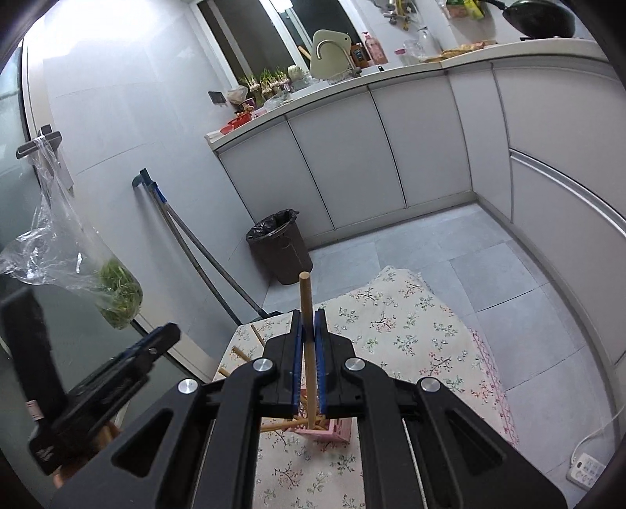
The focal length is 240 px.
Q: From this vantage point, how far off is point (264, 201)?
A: 1.225m.
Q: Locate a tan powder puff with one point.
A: No tan powder puff visible.
